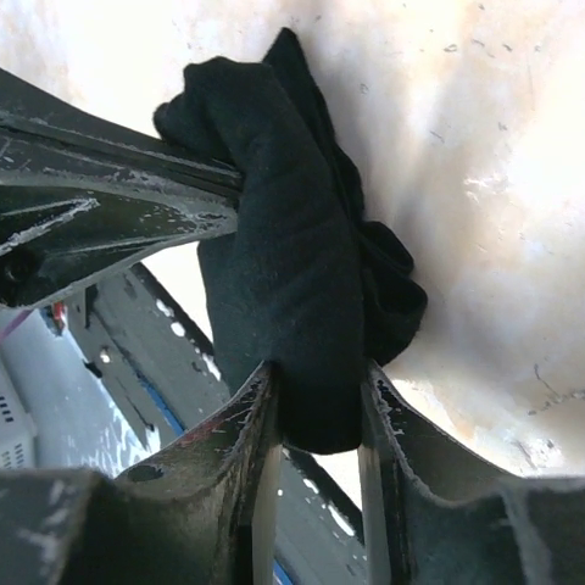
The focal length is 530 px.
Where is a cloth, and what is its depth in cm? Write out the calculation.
Location: (313, 299)
Opposite edges: (218, 57), (360, 431)
Size in the image = √((360 − 218)² + (431 − 57)²) = 400 px
Actual size ≈ 10.1 cm
Depth = focal length × actual size / size in the image = 530 × 10.1 / 400 = 13.4 cm
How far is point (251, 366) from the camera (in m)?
0.139
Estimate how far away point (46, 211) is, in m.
0.129
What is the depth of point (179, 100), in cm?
13.8
